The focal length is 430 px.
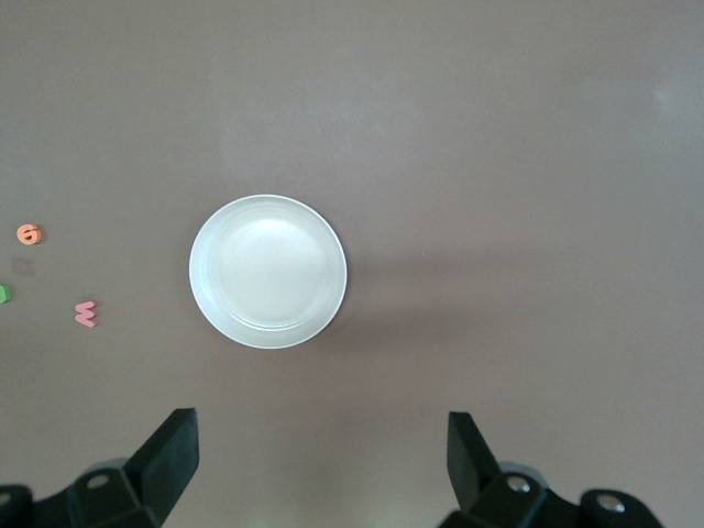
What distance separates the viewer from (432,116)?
1.725 ft

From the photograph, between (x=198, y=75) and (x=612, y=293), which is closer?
(x=198, y=75)

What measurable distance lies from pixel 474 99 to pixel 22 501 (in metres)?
0.545

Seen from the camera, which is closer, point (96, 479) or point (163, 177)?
point (96, 479)

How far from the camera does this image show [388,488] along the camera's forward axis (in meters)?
0.612

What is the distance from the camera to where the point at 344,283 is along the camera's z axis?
537 millimetres

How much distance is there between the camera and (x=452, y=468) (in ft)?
0.457

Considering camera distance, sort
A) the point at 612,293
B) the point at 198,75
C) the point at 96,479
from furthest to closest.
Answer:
the point at 612,293 > the point at 198,75 > the point at 96,479

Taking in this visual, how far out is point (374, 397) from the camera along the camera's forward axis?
58.9 cm

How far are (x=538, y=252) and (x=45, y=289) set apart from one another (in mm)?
655

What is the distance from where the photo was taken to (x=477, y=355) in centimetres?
57.8

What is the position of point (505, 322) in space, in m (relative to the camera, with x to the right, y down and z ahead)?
(0.202, 0.077, 0.570)

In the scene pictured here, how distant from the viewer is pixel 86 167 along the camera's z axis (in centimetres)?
53.5

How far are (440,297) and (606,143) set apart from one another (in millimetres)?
285

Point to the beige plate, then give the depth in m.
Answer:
(267,273), 0.555 m

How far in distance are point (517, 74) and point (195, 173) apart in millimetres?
418

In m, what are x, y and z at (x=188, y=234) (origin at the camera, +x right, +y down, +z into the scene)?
(-0.215, -0.040, 0.551)

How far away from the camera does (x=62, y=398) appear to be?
58.9cm
